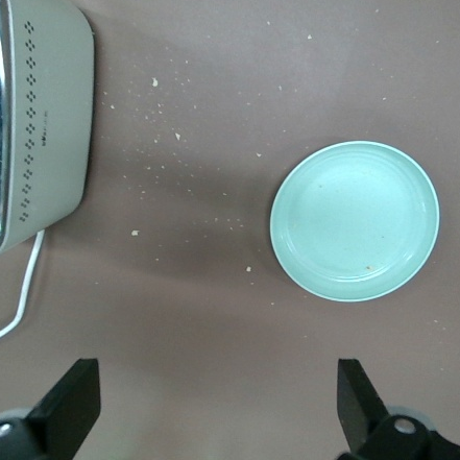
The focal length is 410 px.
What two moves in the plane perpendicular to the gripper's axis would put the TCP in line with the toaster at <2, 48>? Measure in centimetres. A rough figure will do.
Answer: Go 17 cm to the left and 17 cm up.
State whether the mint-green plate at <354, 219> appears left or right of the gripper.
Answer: Right.
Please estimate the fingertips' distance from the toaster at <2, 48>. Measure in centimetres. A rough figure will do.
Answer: The toaster at <2, 48> is 28 cm away.
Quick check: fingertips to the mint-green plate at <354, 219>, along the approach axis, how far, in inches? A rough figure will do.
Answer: Roughly 13 in ahead of the tips.
